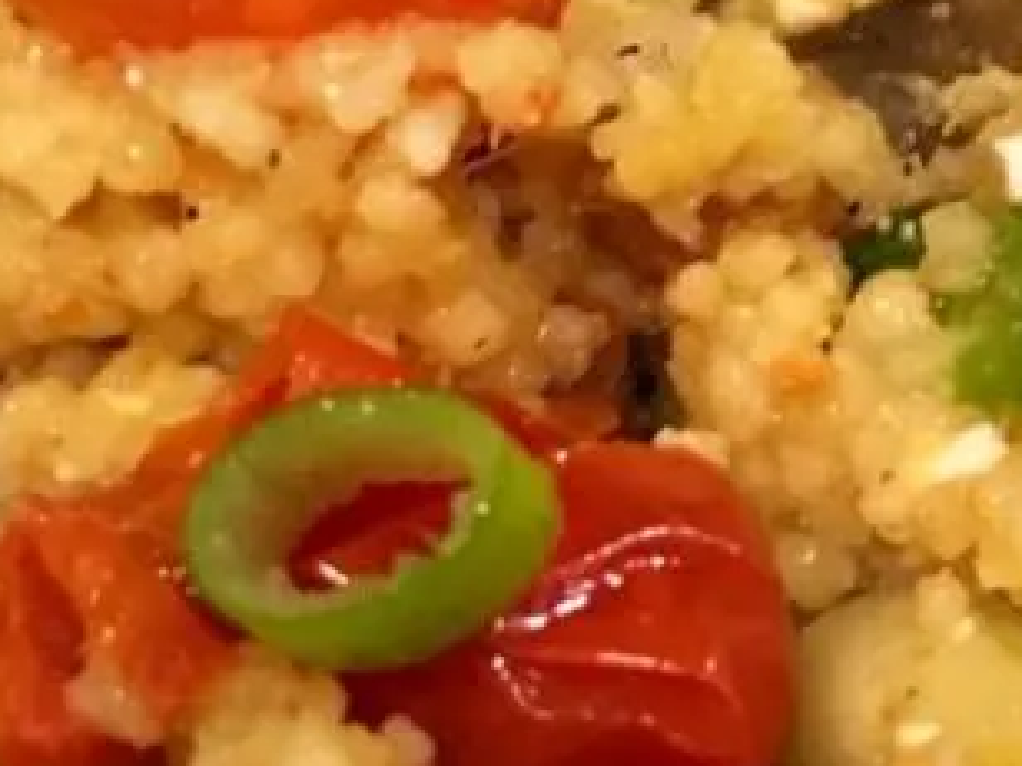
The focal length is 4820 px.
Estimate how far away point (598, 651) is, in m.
0.177
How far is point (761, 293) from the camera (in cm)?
19.3
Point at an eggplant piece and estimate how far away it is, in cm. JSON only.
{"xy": [934, 44], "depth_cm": 20.8}
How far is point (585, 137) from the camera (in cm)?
19.6
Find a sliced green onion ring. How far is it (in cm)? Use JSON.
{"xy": [340, 472], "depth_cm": 17.9}
